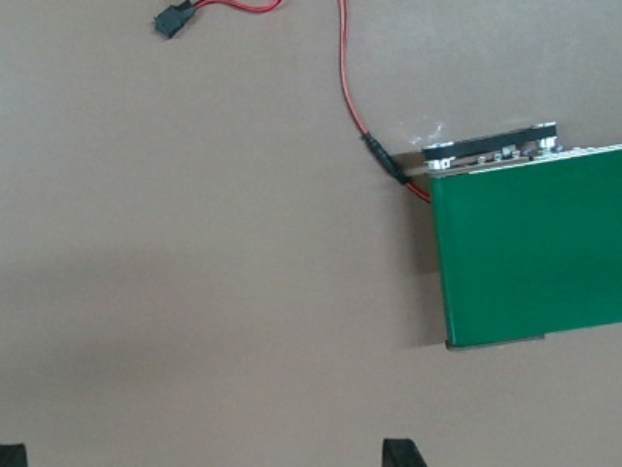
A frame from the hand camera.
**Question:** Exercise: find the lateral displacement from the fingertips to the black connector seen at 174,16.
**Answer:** 0.054 m left

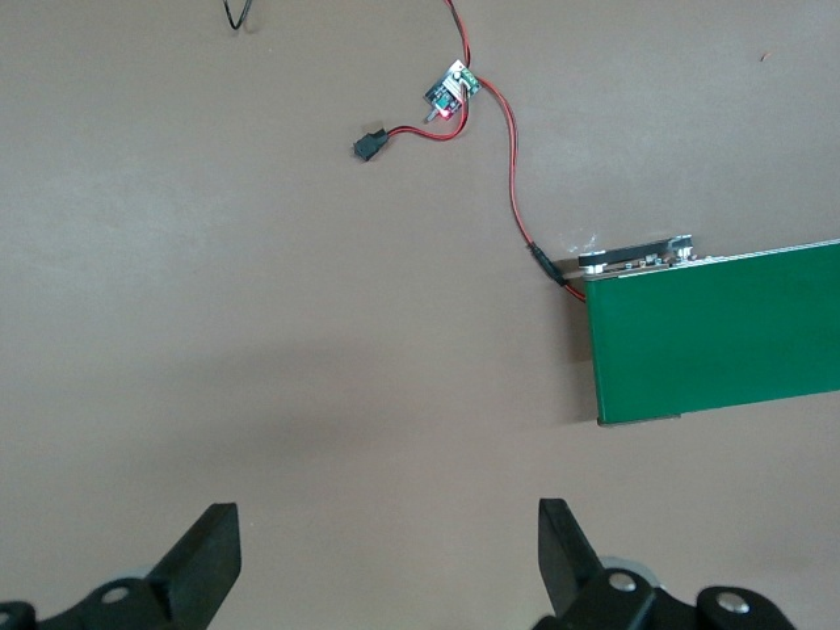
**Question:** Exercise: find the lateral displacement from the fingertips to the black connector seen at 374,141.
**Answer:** 0.042 m left

